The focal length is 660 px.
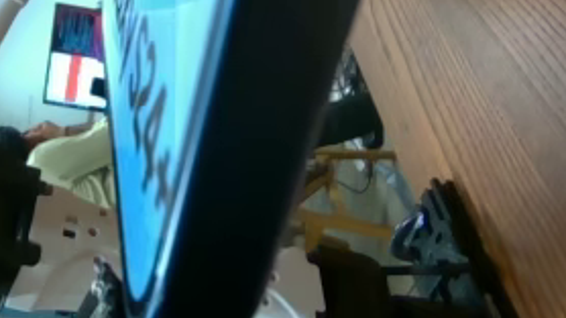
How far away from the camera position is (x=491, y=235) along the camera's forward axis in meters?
0.56

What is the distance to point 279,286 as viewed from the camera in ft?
1.44

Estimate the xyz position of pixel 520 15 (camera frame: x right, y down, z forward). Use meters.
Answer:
(0.187, -0.116, 0.556)

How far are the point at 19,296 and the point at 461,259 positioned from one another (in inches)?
13.64

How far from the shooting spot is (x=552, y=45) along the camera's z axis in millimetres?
517

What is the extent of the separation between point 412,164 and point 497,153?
0.414ft

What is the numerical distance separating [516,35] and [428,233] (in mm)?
182

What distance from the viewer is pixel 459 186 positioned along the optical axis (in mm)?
603

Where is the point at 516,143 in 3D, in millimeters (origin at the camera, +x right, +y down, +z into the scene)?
(174, -14, 543)

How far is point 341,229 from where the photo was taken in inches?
95.96

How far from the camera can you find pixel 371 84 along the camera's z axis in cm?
79.1

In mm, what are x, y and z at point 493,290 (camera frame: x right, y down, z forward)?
(154, 96, 544)

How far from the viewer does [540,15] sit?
0.53 metres

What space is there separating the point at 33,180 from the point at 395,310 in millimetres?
269

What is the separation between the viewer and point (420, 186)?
66.3cm

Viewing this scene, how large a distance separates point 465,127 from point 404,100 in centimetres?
11.6

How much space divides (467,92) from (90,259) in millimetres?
374

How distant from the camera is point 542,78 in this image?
20.68 inches
